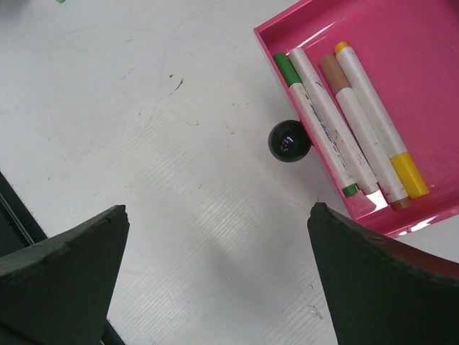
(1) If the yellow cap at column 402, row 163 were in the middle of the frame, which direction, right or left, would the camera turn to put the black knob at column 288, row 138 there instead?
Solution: left
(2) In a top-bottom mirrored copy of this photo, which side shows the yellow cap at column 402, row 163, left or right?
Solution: right
